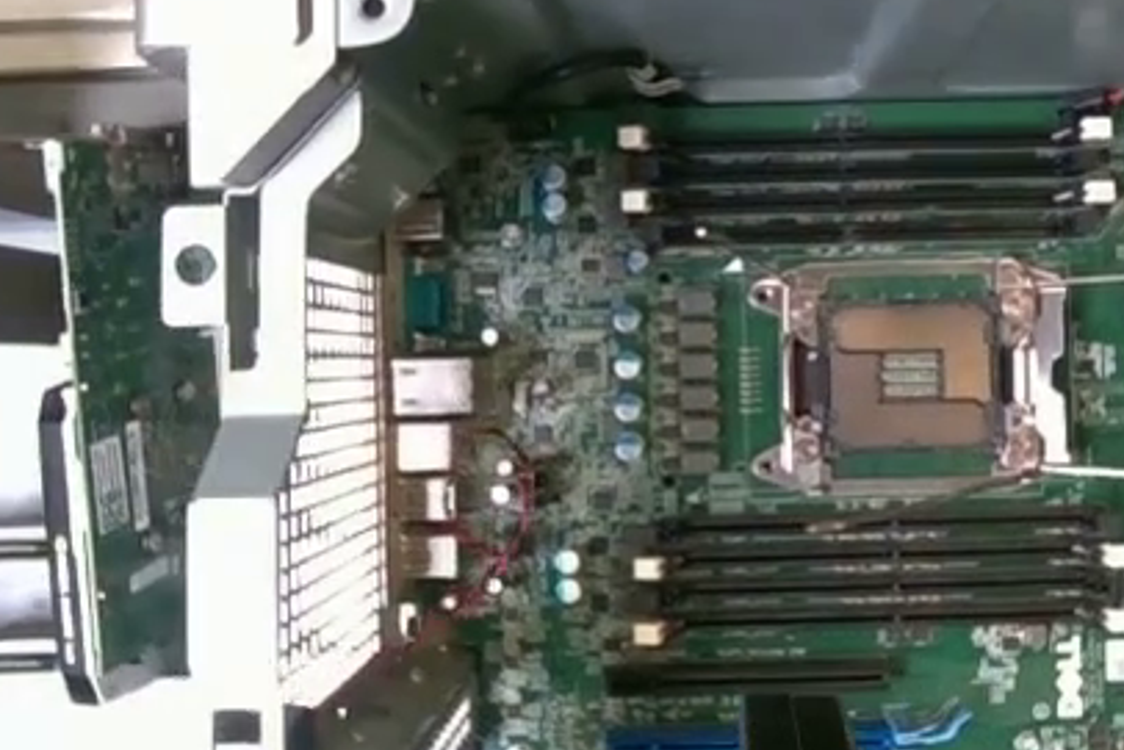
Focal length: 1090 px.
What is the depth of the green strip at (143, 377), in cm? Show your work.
Physical size ≈ 15.7 cm
Edges: (128, 143), (162, 673)
Apparent size = √((162 − 128)² + (673 − 143)²) = 531 px
Depth = focal length × physical size ÷ apparent size = 1090 × 15.7 ÷ 531 = 32.2 cm
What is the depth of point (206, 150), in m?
0.213
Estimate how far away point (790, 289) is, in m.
0.355
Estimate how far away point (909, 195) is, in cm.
35.9
